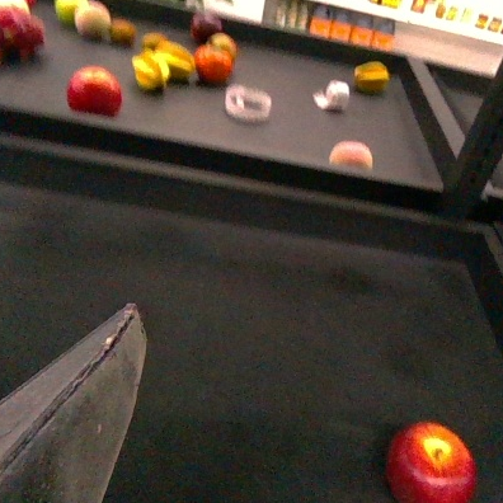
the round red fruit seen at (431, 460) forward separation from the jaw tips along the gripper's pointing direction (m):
0.210
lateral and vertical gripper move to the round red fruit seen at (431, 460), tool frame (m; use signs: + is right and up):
0.112, -0.372
